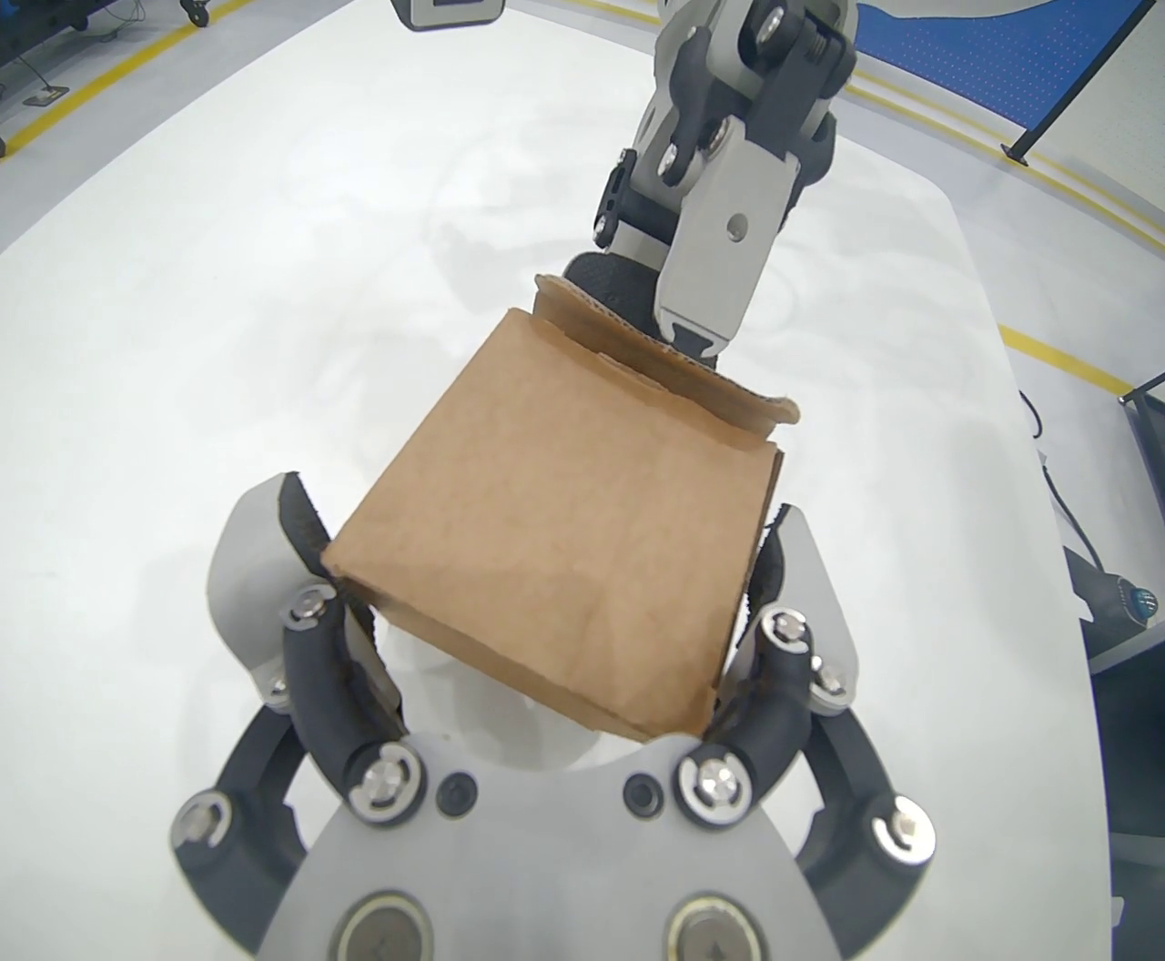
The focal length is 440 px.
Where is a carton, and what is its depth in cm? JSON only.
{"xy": [582, 474], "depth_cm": 9.9}
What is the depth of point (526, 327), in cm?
11.6
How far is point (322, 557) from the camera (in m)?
0.083
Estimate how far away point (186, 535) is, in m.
0.151
